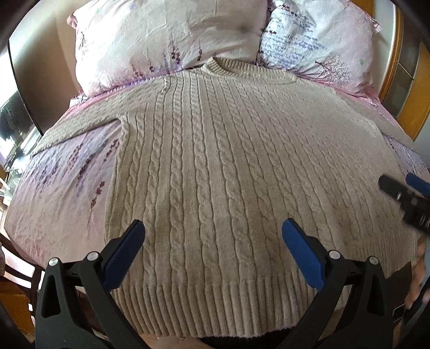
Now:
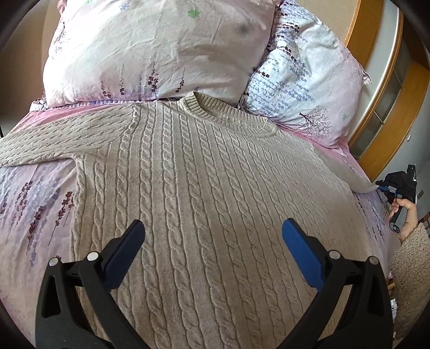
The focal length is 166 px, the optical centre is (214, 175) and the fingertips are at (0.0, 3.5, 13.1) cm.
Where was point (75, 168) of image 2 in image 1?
[120, 124]
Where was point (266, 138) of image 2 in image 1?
[285, 85]
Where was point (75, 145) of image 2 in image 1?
[119, 110]
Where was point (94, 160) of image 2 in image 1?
[136, 113]
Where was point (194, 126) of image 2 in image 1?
[218, 82]
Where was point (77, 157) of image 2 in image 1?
[121, 114]
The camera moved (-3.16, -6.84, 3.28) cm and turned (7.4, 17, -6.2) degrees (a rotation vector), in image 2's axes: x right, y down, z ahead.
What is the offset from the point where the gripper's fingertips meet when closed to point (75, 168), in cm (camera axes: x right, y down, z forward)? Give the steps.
In image 1: (120, 124)
Lens distortion: too large to triangulate
Depth by eye ~ 16.1 cm
Right of the camera ~ -18.2 cm
Down from the camera ~ -0.9 cm
From the fingertips = (right, down, depth) - fingertips = (-18.2, -0.9, 16.1) - (0.0, 3.5, 13.1) = (-18.2, -4.4, 3.0) cm
Between the fingers? no
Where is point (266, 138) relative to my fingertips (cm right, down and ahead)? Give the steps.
In image 1: (285, 85)
Lens distortion: too large to triangulate
Depth by eye ~ 33.5 cm
Right of the camera ~ 11.2 cm
Down from the camera ~ -7.9 cm
From the fingertips = (right, down, depth) - fingertips = (11.2, -7.9, 33.5) - (0.0, 3.5, 13.1) = (11.2, -11.4, 20.4) cm
Between the fingers? no
